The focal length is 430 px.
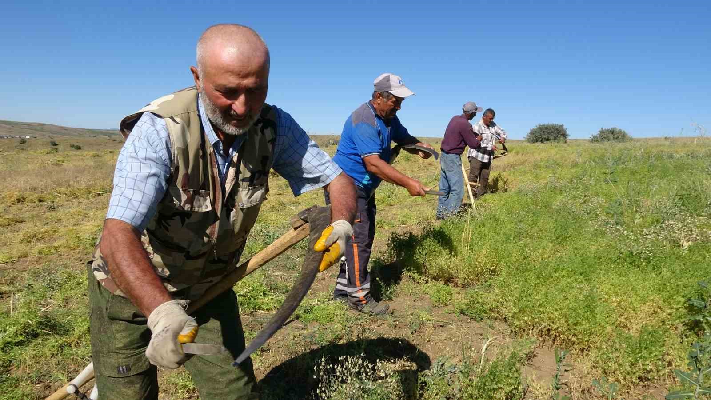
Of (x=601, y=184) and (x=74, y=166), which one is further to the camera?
(x=74, y=166)

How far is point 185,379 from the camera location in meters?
3.16

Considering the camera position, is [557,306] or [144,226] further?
[557,306]

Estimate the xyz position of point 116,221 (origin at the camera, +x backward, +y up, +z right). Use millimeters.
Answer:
(-1464, -74, -823)

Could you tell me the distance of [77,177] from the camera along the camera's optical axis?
12047 millimetres

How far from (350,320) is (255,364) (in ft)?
3.33

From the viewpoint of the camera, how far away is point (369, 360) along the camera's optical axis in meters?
3.42

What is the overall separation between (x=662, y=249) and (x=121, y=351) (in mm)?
4872

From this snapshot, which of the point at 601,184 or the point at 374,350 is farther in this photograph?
the point at 601,184

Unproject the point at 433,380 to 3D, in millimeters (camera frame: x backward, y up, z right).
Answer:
(-2855, -1209, 526)

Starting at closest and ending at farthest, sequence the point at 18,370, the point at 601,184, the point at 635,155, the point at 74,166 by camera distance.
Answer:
the point at 18,370 < the point at 601,184 < the point at 635,155 < the point at 74,166

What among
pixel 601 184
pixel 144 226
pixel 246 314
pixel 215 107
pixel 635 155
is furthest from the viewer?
pixel 635 155

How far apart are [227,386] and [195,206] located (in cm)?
89

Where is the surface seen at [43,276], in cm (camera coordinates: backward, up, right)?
(-516, -92, -378)

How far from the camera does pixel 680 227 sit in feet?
15.7

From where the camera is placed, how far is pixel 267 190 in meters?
2.23

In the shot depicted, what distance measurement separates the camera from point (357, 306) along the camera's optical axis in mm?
4332

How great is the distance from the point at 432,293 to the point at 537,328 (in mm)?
1234

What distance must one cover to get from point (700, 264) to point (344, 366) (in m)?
3.34

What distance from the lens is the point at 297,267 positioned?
5.55 meters

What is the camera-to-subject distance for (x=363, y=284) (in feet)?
14.1

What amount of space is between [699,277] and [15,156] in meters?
25.2

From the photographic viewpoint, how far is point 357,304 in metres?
4.32
